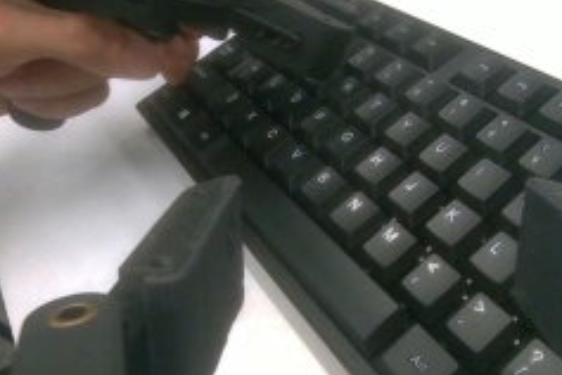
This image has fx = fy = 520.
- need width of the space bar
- About 1.8 cm.
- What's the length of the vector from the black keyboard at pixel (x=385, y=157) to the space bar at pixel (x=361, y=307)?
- Around 6.0 cm.
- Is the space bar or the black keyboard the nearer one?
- The closer one is the space bar.
